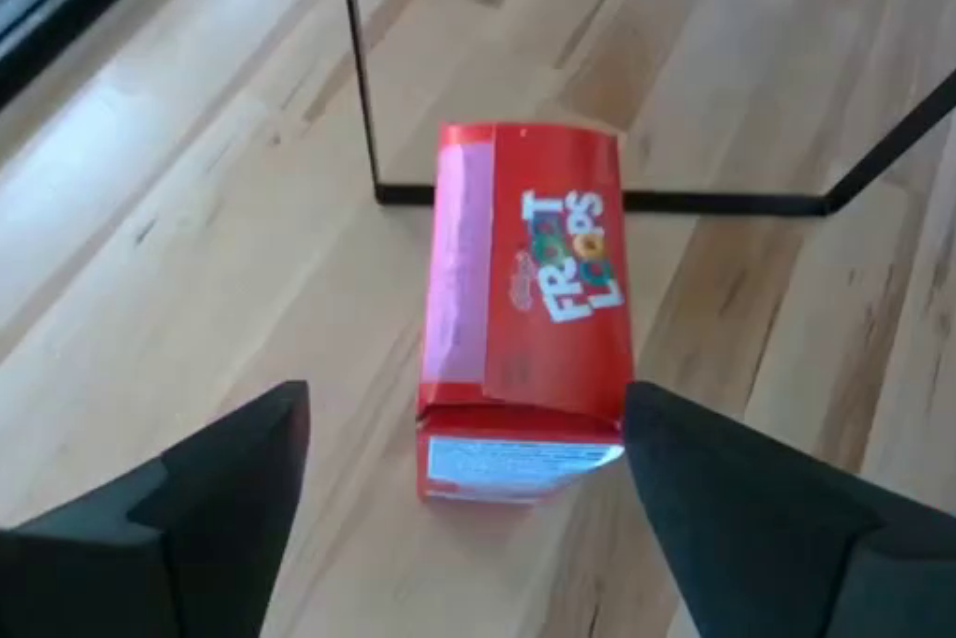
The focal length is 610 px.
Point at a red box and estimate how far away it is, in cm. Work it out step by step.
Position in the image: (524, 378)
Edges: (427, 306), (628, 320)
Size in pixels = √((628 - 427)² + (320 - 306)²) = 201 px
Actual size ≈ 3.9 cm
Depth = focal length × actual size / size in pixels = 610 × 3.9 / 201 = 11.8 cm
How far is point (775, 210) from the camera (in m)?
0.268
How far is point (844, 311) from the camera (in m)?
0.248
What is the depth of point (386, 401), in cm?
23.4
